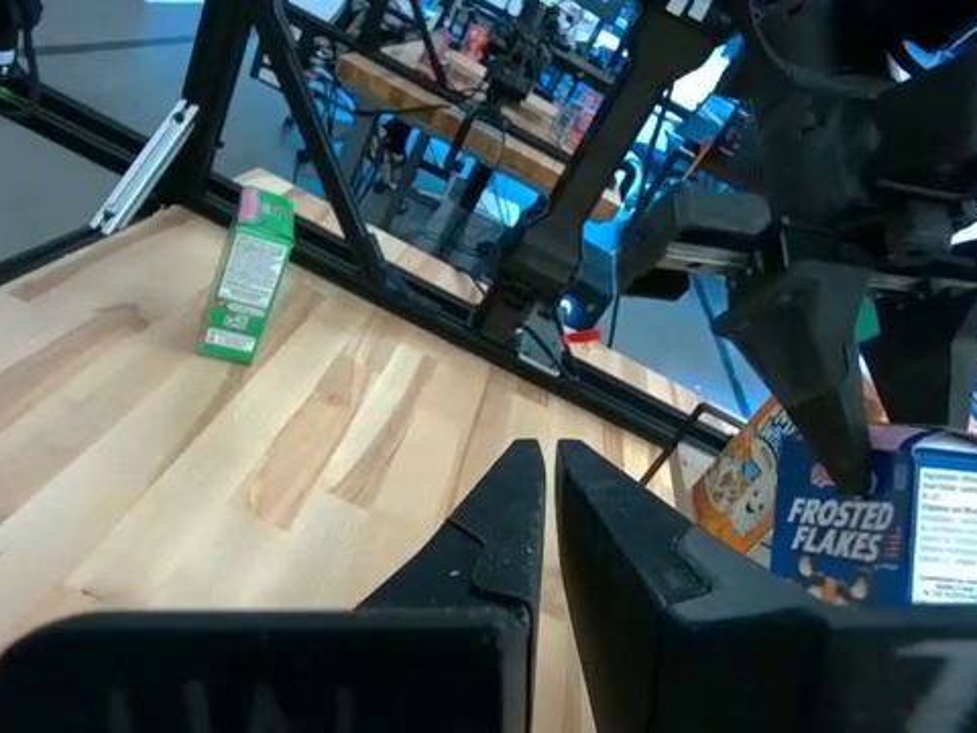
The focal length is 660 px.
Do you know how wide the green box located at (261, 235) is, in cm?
The width of the green box located at (261, 235) is 4.6 centimeters.
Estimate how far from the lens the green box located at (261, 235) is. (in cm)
The range from the camera to the green box located at (261, 235) is 48.1 centimeters.
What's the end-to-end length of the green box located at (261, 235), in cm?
In the real world, the longest dimension of the green box located at (261, 235) is about 13.6 centimeters.
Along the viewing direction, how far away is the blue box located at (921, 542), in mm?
Relative to the camera, the blue box located at (921, 542) sits at a depth of 196 millimeters.
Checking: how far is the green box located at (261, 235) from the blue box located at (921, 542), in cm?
The segment joining the green box located at (261, 235) and the blue box located at (921, 542) has a length of 43.9 centimeters.
